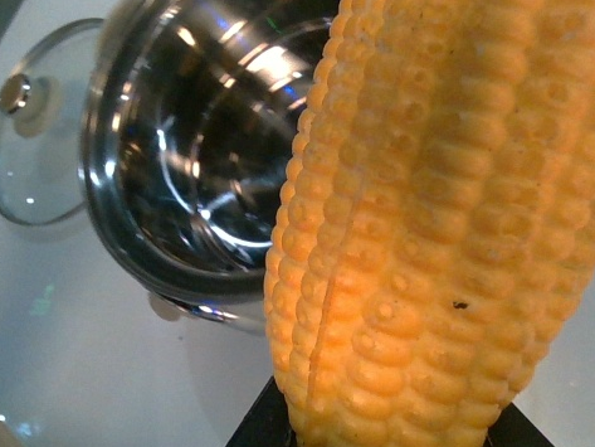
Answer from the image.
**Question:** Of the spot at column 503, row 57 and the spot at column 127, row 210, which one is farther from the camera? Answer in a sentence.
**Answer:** The spot at column 127, row 210 is deeper.

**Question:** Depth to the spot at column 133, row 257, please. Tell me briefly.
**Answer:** Around 28.7 centimetres.

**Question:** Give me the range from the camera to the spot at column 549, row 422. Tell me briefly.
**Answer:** Roughly 28.1 centimetres.

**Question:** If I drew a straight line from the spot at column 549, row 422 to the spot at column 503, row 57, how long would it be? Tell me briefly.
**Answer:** Straight line: 28.8 centimetres.

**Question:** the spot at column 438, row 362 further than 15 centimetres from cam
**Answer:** no

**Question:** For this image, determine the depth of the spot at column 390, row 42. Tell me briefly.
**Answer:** Roughly 6.7 centimetres.

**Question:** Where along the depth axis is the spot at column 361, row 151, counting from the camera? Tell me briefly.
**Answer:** About 6.9 centimetres from the camera.

